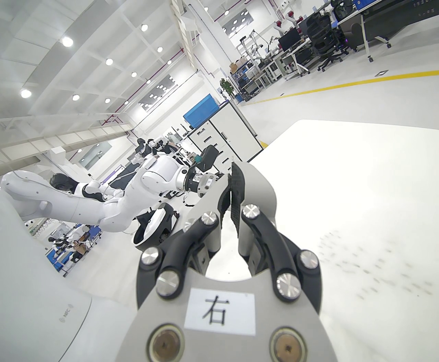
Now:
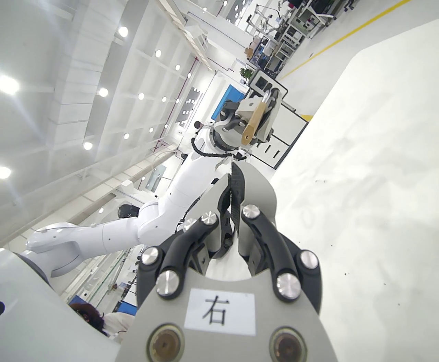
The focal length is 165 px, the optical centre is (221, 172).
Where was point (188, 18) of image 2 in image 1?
[187, 10]
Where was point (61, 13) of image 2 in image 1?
out of view
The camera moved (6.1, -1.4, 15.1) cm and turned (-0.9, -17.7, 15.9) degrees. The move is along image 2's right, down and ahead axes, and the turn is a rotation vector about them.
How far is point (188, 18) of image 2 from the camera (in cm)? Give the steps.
Match in image 1: (187, 10)
Lens distortion: too large to triangulate
Depth by eye ≈ 447.9 cm
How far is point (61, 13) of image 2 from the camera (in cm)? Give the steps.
Match in image 1: out of view, so can't triangulate
Depth by eye ≈ 198.6 cm
